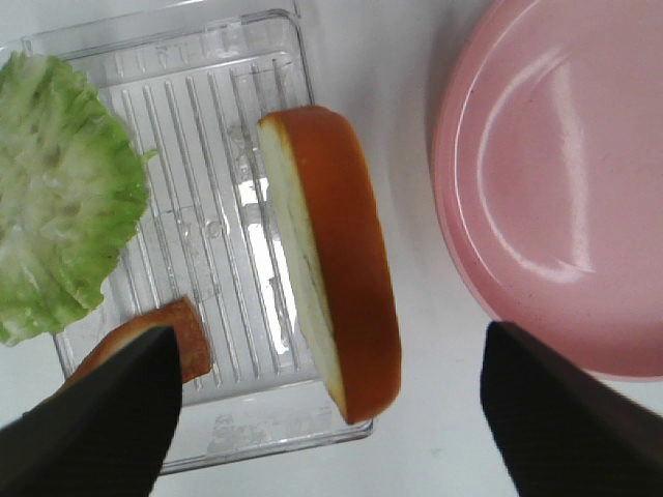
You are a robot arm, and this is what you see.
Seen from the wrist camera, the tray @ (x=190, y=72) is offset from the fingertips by 6.8 cm to the left.
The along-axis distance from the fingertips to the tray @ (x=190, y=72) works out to 17.0 cm.
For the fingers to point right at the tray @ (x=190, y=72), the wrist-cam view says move up.
